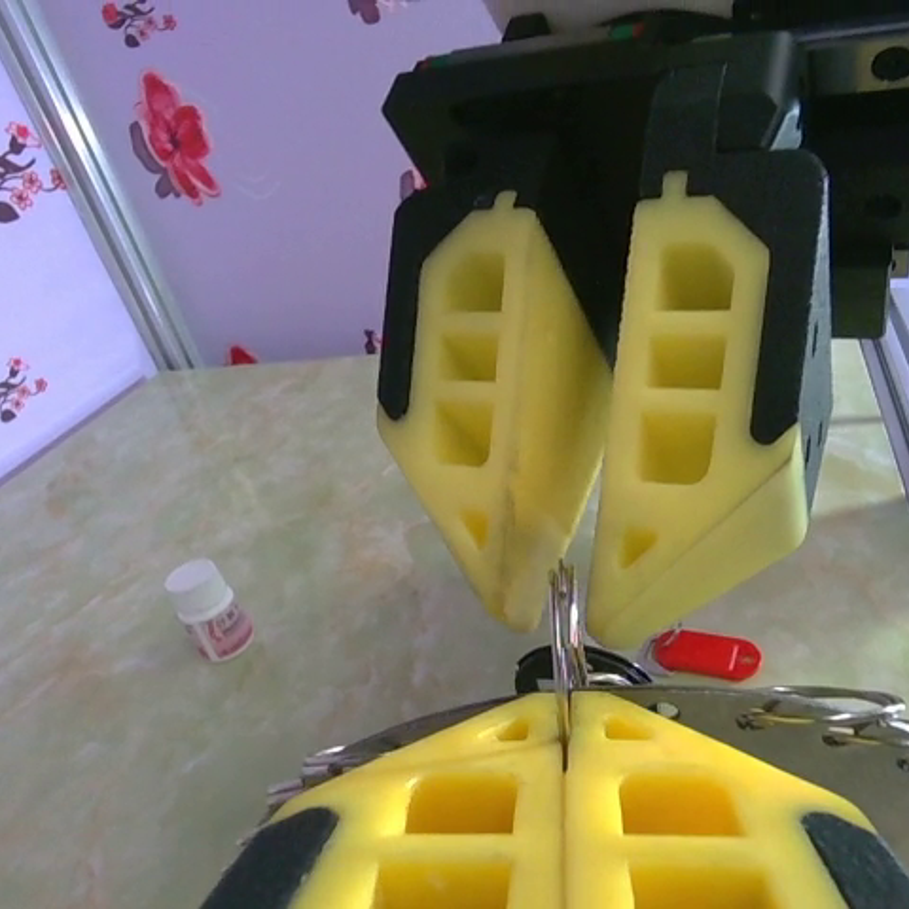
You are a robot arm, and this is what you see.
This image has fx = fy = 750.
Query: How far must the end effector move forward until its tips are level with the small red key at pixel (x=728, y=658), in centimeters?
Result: Approximately 18.0 cm.
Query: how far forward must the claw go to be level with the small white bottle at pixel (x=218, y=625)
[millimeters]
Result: Approximately 222 mm.
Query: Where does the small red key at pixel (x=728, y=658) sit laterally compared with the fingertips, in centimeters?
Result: 7.2 cm to the right.
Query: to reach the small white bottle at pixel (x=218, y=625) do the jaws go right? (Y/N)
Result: N.
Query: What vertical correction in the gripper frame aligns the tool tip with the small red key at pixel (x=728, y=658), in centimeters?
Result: 17.0 cm down.
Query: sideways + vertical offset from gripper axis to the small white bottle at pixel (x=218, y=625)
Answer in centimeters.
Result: 18.2 cm to the left / 19.5 cm down.
